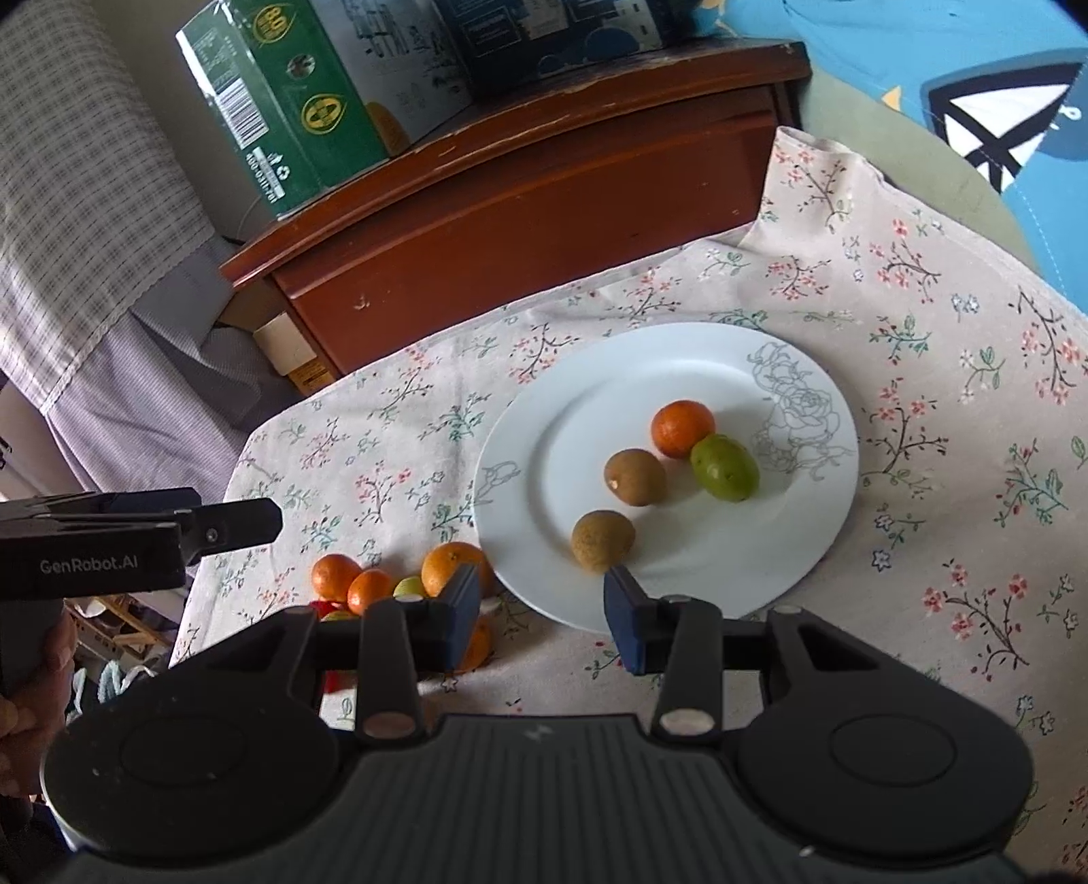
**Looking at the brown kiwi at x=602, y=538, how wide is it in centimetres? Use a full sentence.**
The true width of the brown kiwi at x=602, y=538 is 2.7 cm.

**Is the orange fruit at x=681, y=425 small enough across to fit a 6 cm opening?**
Yep

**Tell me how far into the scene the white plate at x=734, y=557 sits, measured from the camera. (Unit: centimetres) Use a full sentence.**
Relative to the camera, the white plate at x=734, y=557 sits at a depth of 20.6 cm.

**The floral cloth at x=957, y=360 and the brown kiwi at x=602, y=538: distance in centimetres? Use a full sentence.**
The segment joining the floral cloth at x=957, y=360 and the brown kiwi at x=602, y=538 has a length of 22.5 cm.

